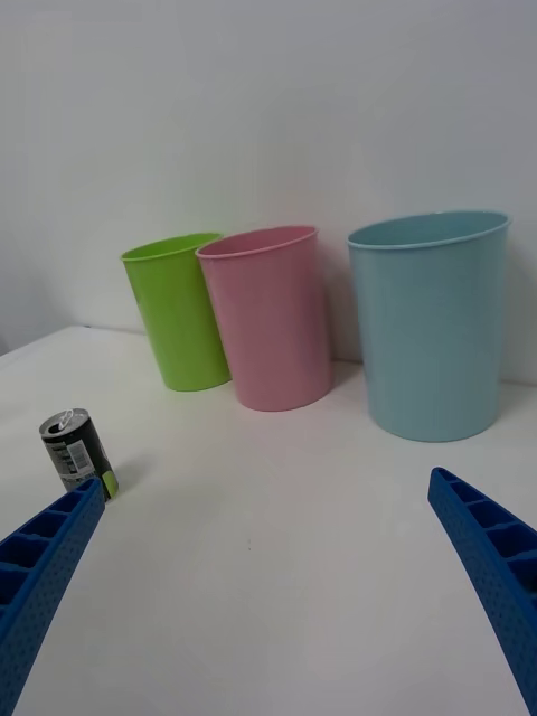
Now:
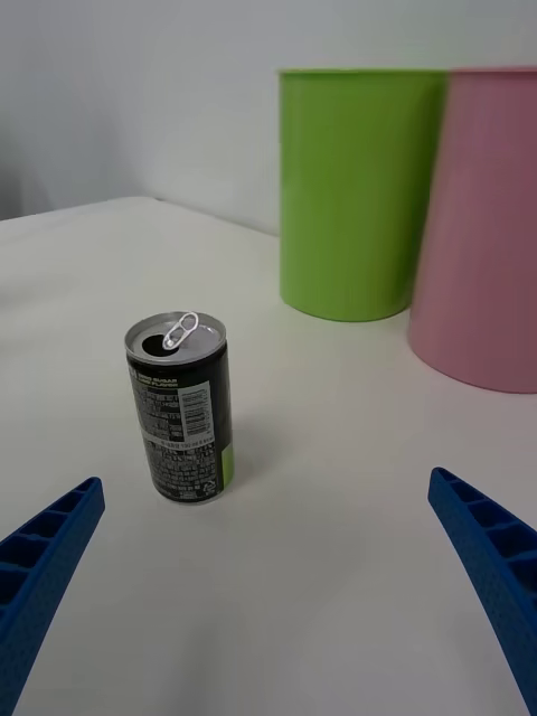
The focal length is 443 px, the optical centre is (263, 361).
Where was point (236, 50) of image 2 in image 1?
[112, 228]
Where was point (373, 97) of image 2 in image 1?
[169, 268]
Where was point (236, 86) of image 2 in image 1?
[118, 248]
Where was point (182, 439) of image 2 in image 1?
[76, 471]
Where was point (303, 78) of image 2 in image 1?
[132, 264]
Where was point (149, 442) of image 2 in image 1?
[62, 478]
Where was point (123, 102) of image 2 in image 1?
[47, 264]
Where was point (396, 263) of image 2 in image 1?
[220, 349]
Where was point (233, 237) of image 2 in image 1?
[139, 346]
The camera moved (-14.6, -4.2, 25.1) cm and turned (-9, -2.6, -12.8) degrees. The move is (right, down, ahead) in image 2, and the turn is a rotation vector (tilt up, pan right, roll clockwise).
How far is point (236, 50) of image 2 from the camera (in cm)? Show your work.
Match in image 1: (112, 228)
Lens distortion: too large to triangulate
Depth by eye ≈ 58.2 cm
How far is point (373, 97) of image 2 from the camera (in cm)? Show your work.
Match in image 1: (169, 268)
Lens distortion: small
With the camera's turn undone = (169, 268) rotated by (9, 2.6, 12.8) degrees = (217, 176)
Parallax in x = 217 - 373 = -156 px
Pixels from centre = 217 - 263 = -46 px
Depth = (focal length * move right - pixels from centre * move ahead) / parallax = (443 * (-14.6) - (-46) * 25.1) / (-156) = (-6467.8 - (-1154.6)) / (-156) = -5313.2 / (-156) = 34.1 cm
